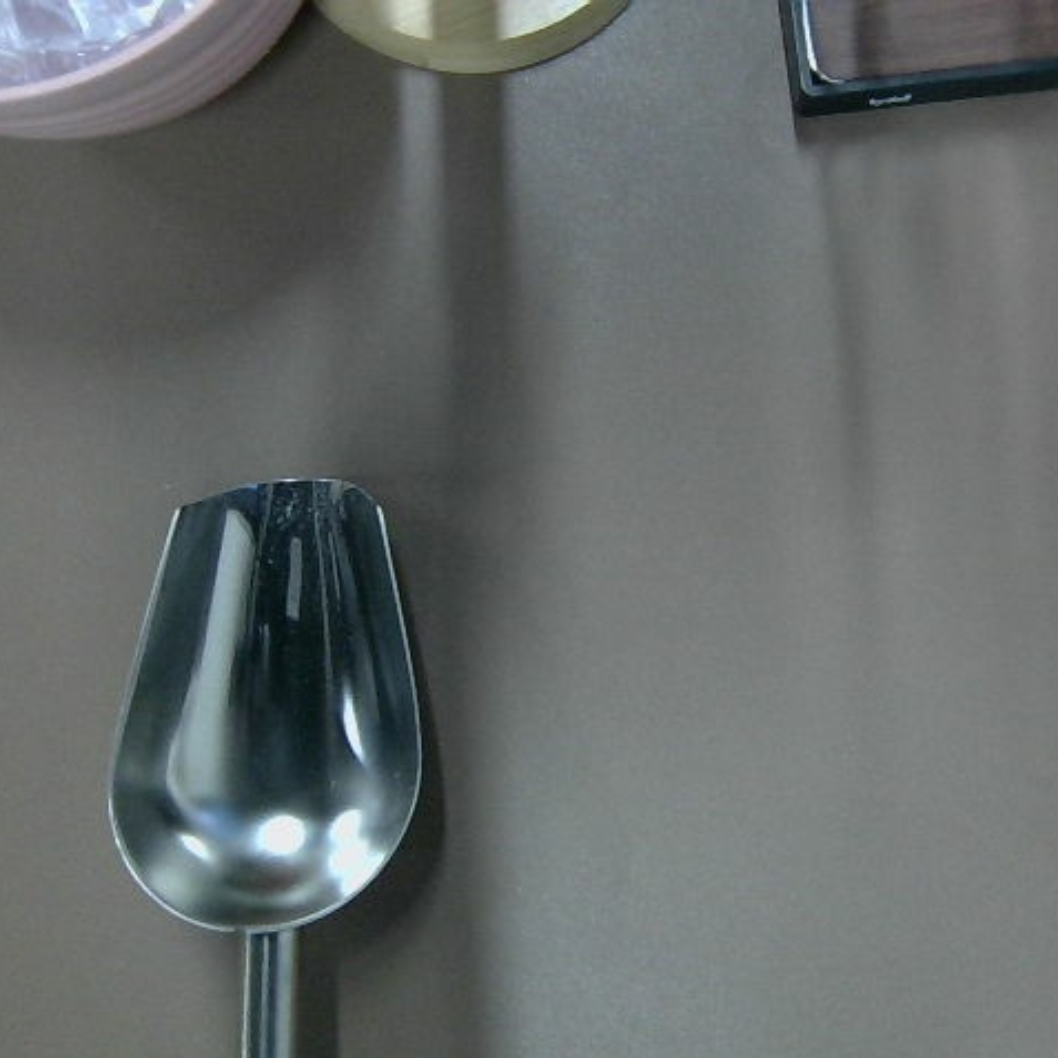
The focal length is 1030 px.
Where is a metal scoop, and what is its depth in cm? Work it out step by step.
Location: (267, 770)
Edge pixels: (120, 730), (413, 801)
Span in the image = √((413 − 120)² + (801 − 730)²) = 301 px
Actual span ≈ 9.4 cm
Distance from the camera = focal length × actual span ÷ span in the image = 1030 × 9.4 ÷ 301 = 32.2 cm
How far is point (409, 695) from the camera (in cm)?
34.6
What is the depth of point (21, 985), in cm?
35.4
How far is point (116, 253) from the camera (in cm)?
36.7
